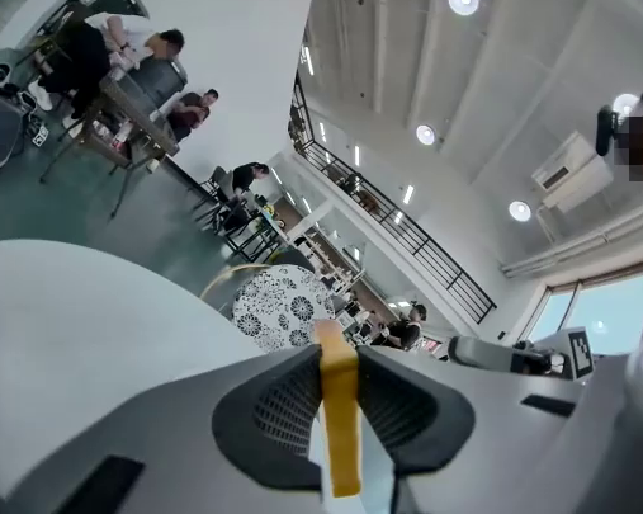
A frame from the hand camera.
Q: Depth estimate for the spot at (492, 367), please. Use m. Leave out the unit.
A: 0.127
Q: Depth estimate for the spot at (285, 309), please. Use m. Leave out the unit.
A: 0.712
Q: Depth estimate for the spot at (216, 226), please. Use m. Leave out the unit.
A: 2.564
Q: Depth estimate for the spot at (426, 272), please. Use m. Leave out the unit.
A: 4.242
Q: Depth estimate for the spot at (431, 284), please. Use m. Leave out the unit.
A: 4.171
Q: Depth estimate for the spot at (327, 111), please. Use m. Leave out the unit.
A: 5.652
